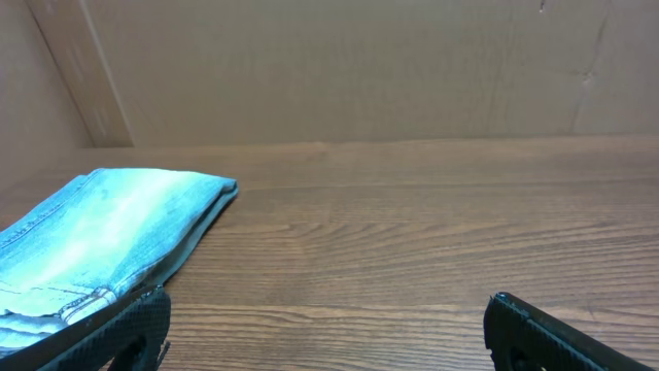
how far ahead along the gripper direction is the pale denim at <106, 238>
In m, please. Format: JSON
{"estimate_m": 0.201}
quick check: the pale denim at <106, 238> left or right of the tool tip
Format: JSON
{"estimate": "left"}
